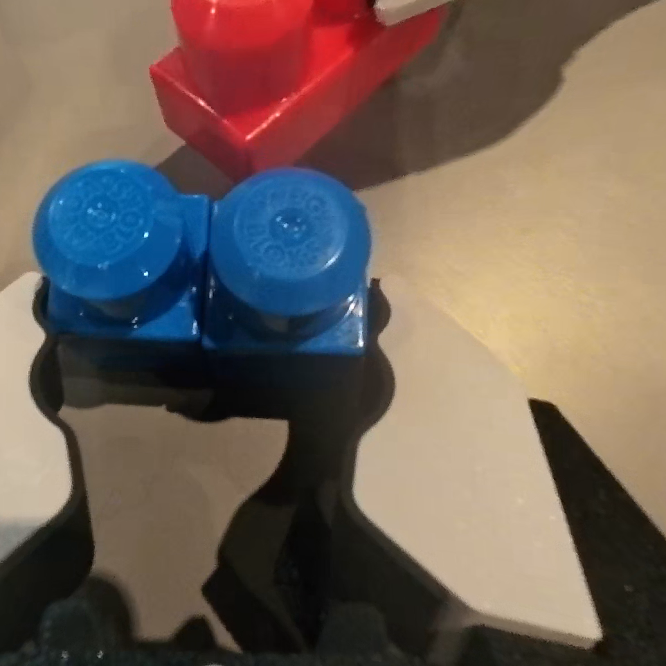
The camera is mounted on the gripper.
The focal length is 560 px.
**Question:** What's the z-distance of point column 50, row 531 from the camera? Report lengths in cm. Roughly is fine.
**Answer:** ~6 cm

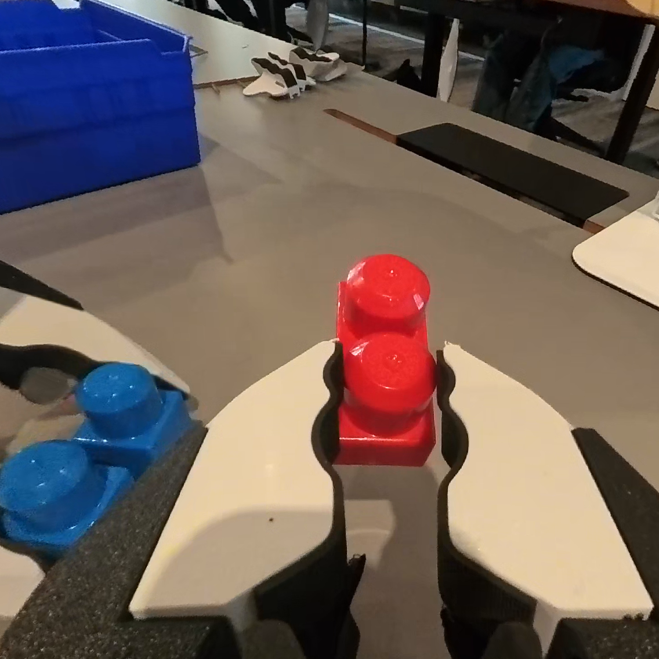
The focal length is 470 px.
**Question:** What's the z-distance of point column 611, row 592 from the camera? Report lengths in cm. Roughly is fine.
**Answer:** ~5 cm

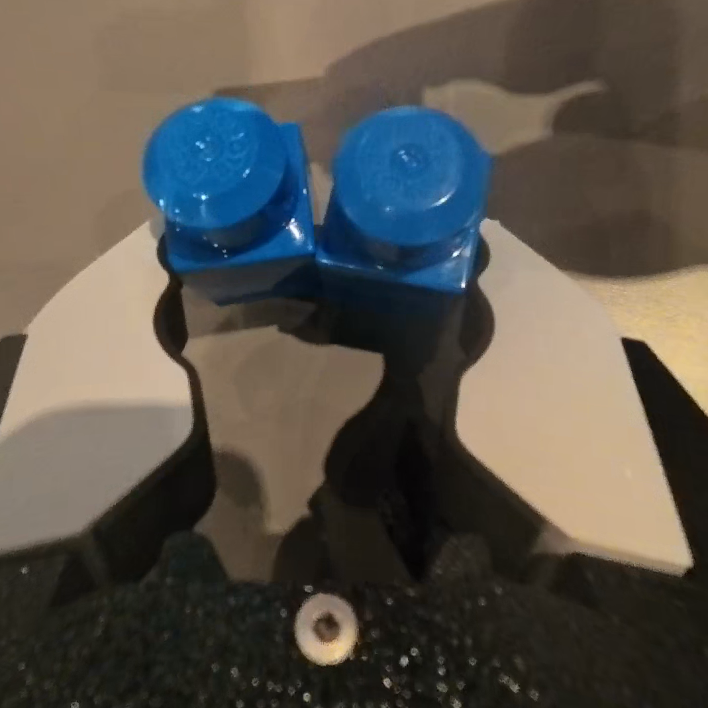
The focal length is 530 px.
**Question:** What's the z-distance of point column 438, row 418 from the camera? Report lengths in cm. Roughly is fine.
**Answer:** ~15 cm

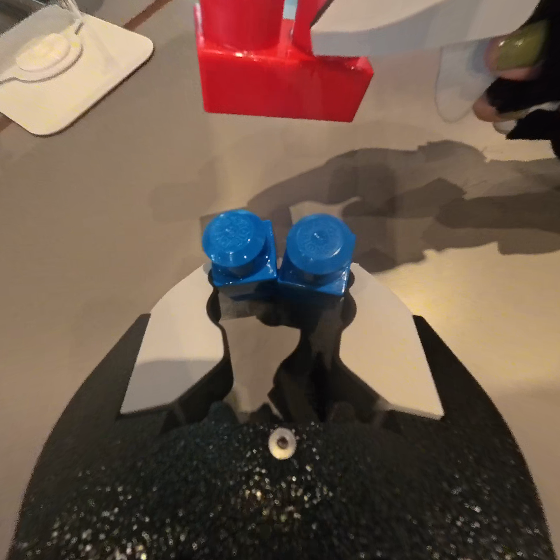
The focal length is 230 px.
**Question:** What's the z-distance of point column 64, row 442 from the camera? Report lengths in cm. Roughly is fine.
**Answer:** ~5 cm

